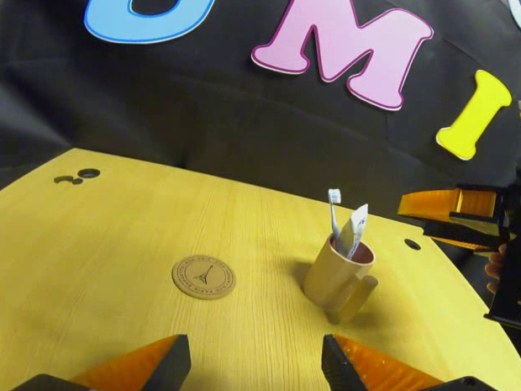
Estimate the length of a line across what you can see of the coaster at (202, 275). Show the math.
Physical span ≈ 8.6 cm
Opposite edges: (172, 277), (234, 277)
Apparent span = 234 − 172 = 62 px
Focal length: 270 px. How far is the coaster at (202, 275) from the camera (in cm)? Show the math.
Depth = focal length × physical span ÷ apparent span = 270 × 8.6 ÷ 62 = 37.5 cm
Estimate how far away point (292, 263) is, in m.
0.441
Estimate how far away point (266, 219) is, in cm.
54.5
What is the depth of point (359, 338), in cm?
32.6
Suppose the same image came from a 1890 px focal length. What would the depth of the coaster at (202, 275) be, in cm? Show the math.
Depth = focal length × physical span ÷ apparent span = 1890 × 8.6 ÷ 62 = 262.2 cm
